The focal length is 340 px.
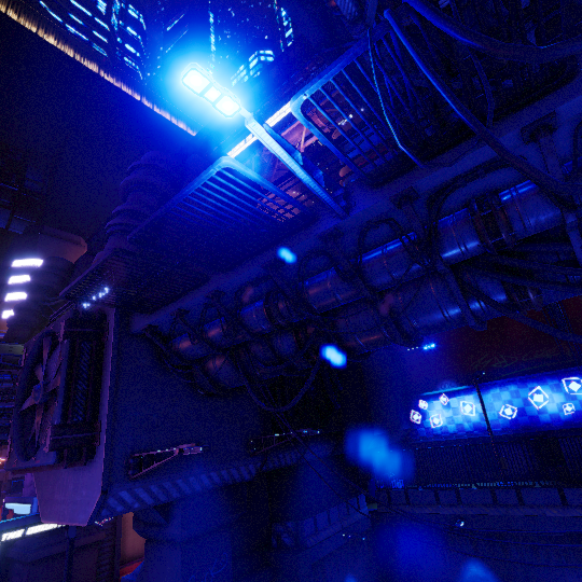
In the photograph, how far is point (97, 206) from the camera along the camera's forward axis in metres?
82.3

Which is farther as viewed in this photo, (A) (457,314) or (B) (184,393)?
(B) (184,393)

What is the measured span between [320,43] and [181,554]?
15553 mm

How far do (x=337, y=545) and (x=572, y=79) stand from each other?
17.2 metres

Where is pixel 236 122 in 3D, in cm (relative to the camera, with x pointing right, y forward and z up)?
(-656, 4324, 2067)

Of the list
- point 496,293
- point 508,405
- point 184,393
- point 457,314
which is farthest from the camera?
point 508,405

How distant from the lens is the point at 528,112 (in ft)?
14.9

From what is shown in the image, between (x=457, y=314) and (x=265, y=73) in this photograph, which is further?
(x=265, y=73)

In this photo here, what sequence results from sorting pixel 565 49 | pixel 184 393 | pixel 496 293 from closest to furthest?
pixel 565 49, pixel 496 293, pixel 184 393

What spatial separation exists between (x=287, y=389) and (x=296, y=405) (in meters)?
1.38

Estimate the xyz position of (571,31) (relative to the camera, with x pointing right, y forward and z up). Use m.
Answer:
(3.11, 3.73, 2.86)

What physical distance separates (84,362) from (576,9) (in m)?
17.5

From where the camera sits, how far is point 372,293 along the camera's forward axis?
700cm

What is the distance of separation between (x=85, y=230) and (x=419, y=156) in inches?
3427

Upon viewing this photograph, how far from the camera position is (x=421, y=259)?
6285mm

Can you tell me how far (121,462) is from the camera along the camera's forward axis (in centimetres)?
933

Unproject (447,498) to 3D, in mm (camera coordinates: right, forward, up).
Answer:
(7272, 15381, -9599)

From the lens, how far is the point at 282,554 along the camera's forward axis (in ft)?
43.3

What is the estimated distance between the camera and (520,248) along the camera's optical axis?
19.2 feet

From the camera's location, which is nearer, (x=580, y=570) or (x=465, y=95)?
(x=465, y=95)

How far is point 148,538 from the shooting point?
38.8 ft

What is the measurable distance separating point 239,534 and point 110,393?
8434mm

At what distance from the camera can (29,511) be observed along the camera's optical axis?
63.1 ft
